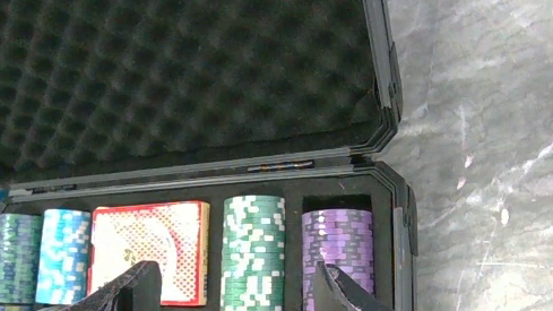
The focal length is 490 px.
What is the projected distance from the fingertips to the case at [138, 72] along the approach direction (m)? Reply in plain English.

Looking down the gripper's axis, the fingertips are behind the case at [138, 72] by 0.188 m.

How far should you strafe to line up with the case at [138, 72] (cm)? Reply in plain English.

Seen from the wrist camera, the case at [138, 72] is offset from the fingertips by 7.0 cm left.

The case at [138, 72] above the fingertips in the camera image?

Yes.

